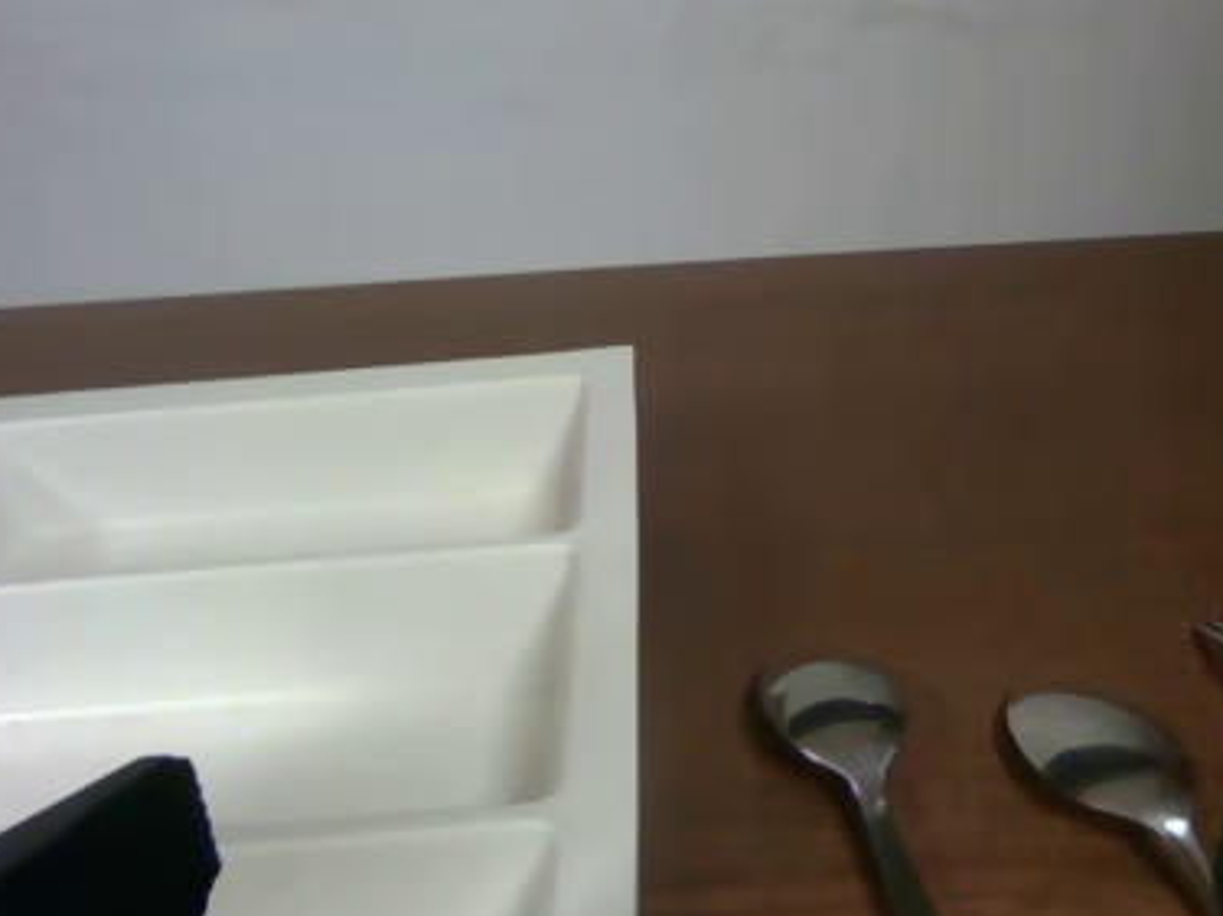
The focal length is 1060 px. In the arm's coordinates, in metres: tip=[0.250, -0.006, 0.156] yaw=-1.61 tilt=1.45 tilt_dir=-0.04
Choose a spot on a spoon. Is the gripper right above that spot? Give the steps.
Spoon: pixel (1107, 757)
Spot straight below the gripper: below the image
Error right in the image ~ 0.106 m
Error up in the image ~ 0.141 m
Image right, in the arm's axes = (cos(yaw), sin(yaw)) = (cos(-1.61), sin(-1.61)) = (-0.039, -0.999)
Image up, in the arm's axes = (-sin(yaw), cos(yaw)) = (0.999, -0.039)
Move = error right * image right + error up * image up = 0.106 * (-0.039, -0.999) + 0.141 * (0.999, -0.039) = (0.137, -0.111) m
Target = tip + move = (0.250, -0.006) + (0.137, -0.111) = (0.387, -0.117) m
Distance to move = sqrt(0.137**2 + (-0.111)**2) = 0.176 m
Lined up (within 0.02 m)? 0.176 >= 0.02, so no
